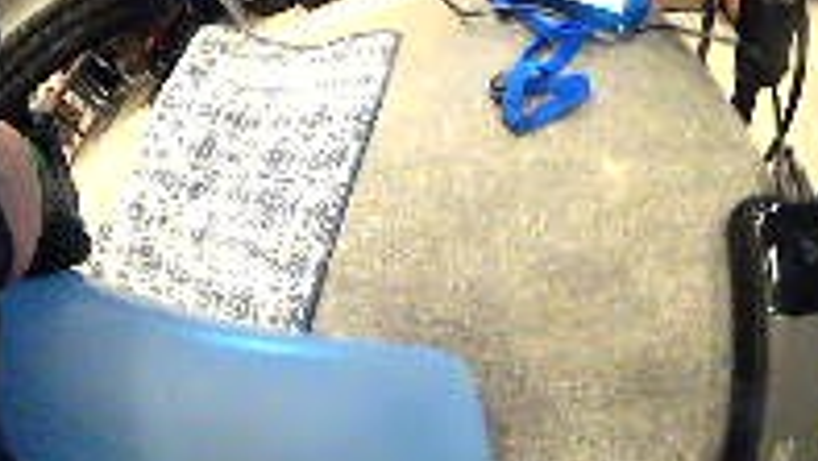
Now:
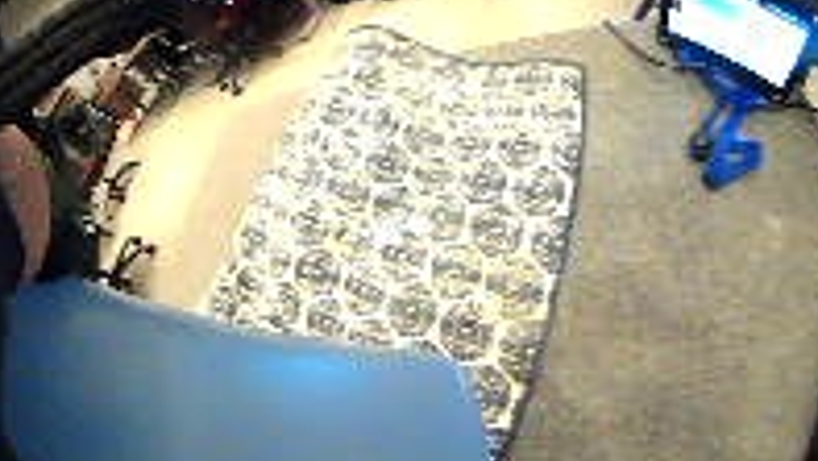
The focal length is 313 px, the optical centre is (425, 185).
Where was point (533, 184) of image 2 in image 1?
[318, 154]
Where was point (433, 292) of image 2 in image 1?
[223, 271]
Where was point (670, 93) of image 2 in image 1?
[486, 42]
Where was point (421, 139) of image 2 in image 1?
[239, 124]
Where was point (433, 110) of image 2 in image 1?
[254, 95]
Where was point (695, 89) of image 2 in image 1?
[515, 34]
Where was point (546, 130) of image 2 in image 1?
[344, 99]
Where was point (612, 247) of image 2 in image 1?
[392, 211]
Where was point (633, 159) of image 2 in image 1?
[429, 115]
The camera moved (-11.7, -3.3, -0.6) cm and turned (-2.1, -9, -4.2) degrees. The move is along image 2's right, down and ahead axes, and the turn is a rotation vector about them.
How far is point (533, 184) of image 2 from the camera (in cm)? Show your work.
Same point in image 1: (318, 154)
Lens distortion: small
With the camera's turn undone = (318, 154) rotated by (2.1, 9, 4.2) degrees = (373, 138)
Disparity in x = 373 − 533 = -160 px
Pixels from centre = 373 − 425 = -52 px
Depth = (focal length × move right − pixels from centre × move ahead) ÷ disparity = (313 × (-11.7) − (-52) × (-0.6)) ÷ (-160) = (-3662.1 − 31.2) ÷ (-160) = -3693.3 ÷ (-160) = 23.1 cm
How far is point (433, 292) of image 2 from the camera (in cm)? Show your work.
Same point in image 1: (223, 271)
Lens distortion: too large to triangulate
Depth ≈ 21.4 cm
